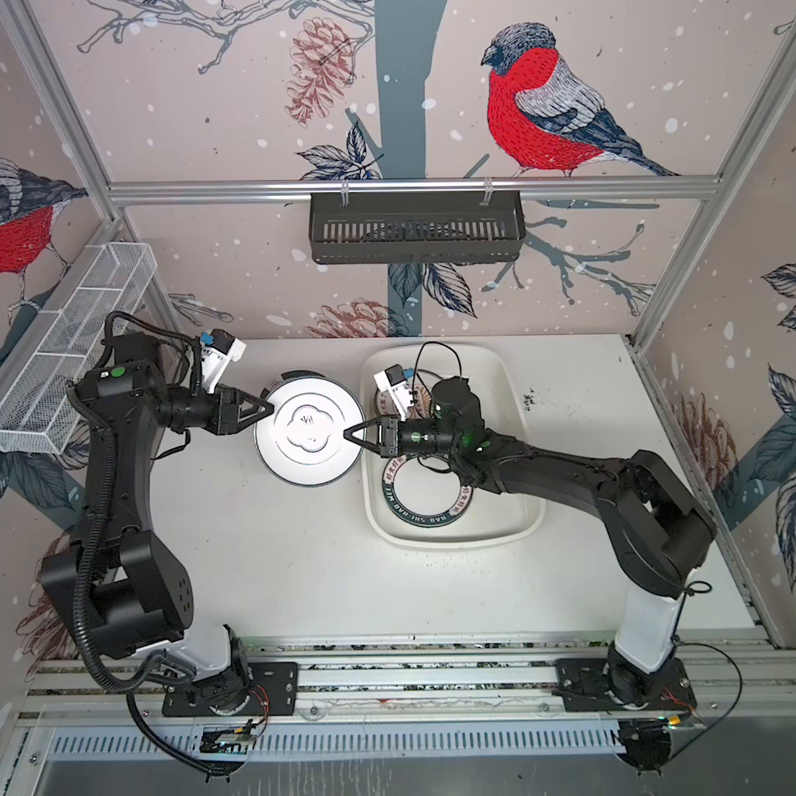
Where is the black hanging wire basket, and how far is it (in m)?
(344, 231), 0.955 m
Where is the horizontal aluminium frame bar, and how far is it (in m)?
(122, 191), 0.941 m
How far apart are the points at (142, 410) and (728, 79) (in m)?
1.05
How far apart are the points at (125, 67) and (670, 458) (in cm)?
126.5
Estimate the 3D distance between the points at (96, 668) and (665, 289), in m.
1.24
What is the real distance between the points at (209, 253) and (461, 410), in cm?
72.4
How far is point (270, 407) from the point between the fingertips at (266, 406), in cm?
2.1
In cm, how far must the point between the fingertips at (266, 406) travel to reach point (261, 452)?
7.5
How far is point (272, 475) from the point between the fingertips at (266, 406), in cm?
11.0
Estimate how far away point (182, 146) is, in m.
0.90
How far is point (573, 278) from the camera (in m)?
1.15
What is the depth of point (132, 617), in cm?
44.5
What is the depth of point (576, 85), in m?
0.84
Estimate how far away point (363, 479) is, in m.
0.89
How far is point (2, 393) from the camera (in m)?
0.67
